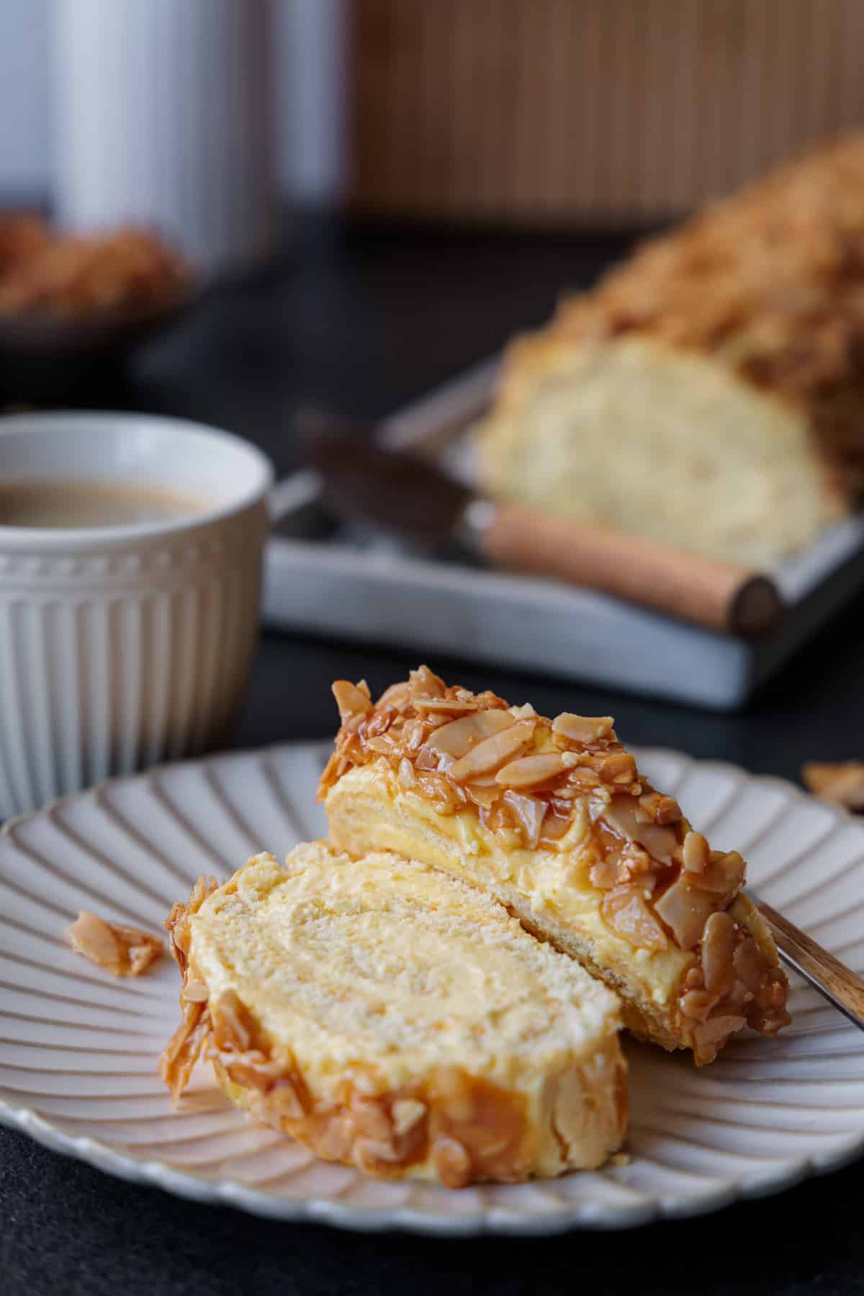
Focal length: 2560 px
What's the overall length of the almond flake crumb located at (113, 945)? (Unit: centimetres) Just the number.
1.9
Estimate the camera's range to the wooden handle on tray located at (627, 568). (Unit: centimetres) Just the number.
69.2
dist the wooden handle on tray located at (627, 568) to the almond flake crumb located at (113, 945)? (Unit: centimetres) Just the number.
23.5
